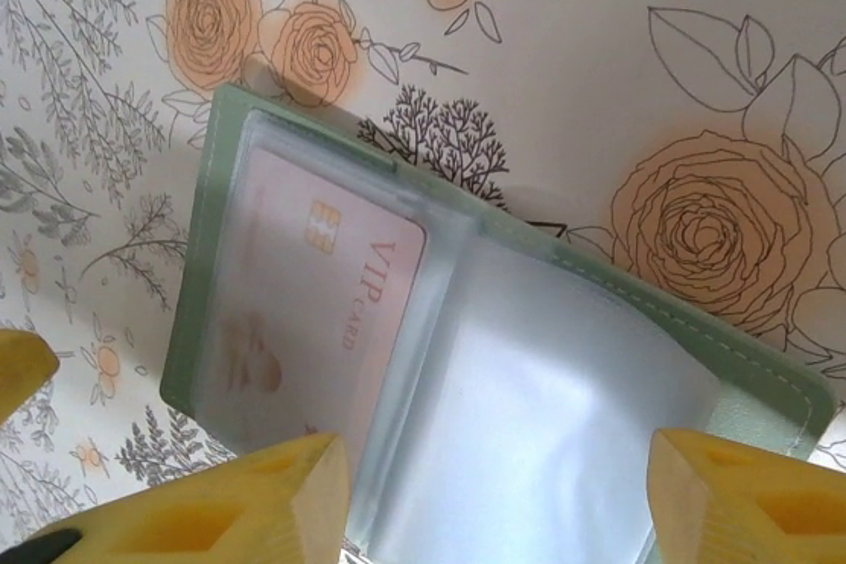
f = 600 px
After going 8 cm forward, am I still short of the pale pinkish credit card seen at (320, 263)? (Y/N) N
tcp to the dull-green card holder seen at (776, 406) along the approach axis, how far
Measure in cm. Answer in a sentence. Projected onto the approach axis, the distance from the fingertips to the dull-green card holder seen at (776, 406) comes to 1.3 cm.
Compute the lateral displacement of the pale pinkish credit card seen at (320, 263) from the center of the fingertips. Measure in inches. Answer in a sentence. The side-to-side move that centers the gripper on the pale pinkish credit card seen at (320, 263) is 1.7 in left.
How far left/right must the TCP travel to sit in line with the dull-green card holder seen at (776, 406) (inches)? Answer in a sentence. Relative to the jaws, the side-to-side position of the dull-green card holder seen at (776, 406) is 2.0 in right.
